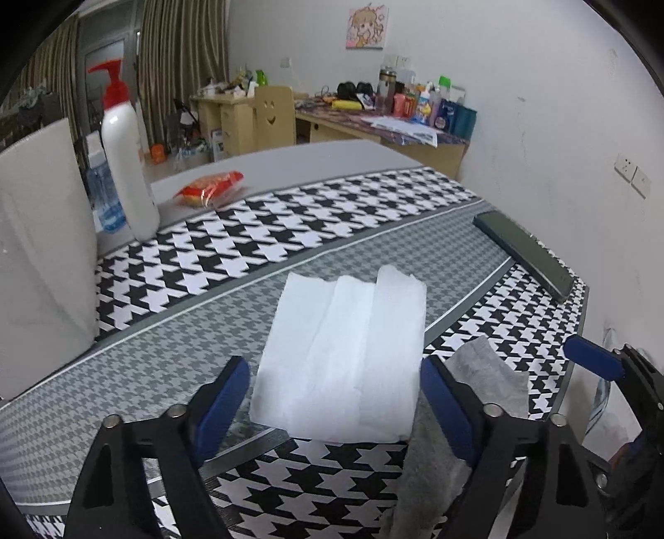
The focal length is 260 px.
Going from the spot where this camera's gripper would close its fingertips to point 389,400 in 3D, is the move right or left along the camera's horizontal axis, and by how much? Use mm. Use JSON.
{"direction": "right", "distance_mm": 29}

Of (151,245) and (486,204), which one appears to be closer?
(151,245)

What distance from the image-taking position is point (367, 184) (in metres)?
0.328

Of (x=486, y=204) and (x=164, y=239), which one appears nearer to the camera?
(x=164, y=239)

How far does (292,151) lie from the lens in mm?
401

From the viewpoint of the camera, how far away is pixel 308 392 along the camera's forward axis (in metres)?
0.127

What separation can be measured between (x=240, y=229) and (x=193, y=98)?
312.7 centimetres

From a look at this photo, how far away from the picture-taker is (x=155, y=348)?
140mm

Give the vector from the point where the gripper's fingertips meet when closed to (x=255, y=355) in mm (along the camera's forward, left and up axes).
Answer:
(19, 49, -6)

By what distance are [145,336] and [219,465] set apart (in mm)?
105

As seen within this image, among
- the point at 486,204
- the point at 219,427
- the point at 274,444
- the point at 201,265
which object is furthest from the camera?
the point at 486,204

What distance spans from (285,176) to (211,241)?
16.1 cm

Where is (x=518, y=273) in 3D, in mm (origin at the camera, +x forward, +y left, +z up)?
(237, -211, 17)

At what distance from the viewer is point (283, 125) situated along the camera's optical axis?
2.769 feet

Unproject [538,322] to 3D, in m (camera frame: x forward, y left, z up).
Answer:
(0.189, -0.199, -0.033)

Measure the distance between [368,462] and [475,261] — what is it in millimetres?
219

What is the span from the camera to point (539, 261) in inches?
9.39

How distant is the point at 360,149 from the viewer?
443 mm

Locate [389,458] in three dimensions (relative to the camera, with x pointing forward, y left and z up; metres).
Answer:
(0.114, -0.030, -0.092)

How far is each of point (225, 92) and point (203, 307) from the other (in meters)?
2.646

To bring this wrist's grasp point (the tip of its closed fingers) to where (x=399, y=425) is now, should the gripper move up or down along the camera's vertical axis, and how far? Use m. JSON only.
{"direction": "down", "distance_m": 0.035}

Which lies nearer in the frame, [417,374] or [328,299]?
[417,374]

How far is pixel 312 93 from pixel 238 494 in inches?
78.25

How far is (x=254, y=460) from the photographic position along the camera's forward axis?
0.107 meters

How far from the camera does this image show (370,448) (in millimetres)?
118

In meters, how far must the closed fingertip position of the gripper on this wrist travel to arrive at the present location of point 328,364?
0.012

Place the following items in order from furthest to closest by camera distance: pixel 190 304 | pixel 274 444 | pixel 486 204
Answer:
pixel 486 204 > pixel 190 304 > pixel 274 444
